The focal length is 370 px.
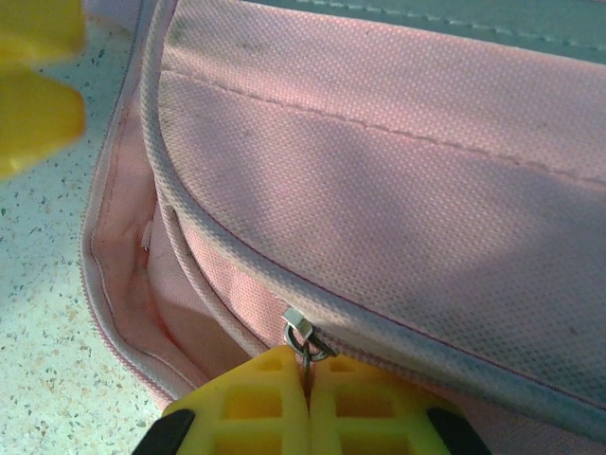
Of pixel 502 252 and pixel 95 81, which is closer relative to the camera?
pixel 502 252

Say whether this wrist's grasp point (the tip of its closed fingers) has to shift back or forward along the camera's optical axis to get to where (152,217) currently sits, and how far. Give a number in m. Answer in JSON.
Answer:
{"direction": "forward", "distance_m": 0.049}

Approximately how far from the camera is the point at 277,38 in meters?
0.097

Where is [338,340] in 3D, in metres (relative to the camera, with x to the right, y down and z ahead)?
(0.007, 0.024, 0.080)

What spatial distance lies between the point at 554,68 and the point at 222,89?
8.1 centimetres

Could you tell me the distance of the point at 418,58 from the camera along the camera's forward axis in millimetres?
90

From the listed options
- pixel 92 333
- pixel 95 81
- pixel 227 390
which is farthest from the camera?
pixel 95 81

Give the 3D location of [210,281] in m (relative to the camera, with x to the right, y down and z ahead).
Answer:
(-0.029, 0.015, 0.115)

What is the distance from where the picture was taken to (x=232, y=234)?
0.275ft

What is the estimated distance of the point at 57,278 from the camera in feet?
0.630

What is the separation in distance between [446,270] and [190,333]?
0.088 meters

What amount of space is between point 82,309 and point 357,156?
0.554ft

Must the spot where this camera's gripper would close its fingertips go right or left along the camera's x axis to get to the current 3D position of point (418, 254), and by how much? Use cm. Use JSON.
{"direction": "right", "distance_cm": 2.3}

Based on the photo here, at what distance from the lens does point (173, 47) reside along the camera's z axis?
10.0 cm

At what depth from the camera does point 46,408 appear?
18.1 centimetres

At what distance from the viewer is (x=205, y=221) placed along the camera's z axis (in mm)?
86

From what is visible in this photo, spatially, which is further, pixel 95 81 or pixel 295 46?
pixel 95 81

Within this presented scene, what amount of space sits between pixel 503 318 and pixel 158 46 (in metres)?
0.108

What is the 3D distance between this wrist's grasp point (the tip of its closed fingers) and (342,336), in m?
0.021

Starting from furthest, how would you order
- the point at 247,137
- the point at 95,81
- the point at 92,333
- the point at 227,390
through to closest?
the point at 95,81 > the point at 92,333 > the point at 247,137 > the point at 227,390

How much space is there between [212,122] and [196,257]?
0.044 m

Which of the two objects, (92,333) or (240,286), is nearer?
(240,286)

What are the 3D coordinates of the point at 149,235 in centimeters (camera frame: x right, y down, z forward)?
(-5.9, 0.2, 14.0)

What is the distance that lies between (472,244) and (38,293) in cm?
21.2

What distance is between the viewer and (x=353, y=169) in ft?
0.283

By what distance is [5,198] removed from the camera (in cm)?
20.8

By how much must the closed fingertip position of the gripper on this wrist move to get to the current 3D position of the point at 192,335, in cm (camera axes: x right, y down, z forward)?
(-3.9, 0.1, 3.3)
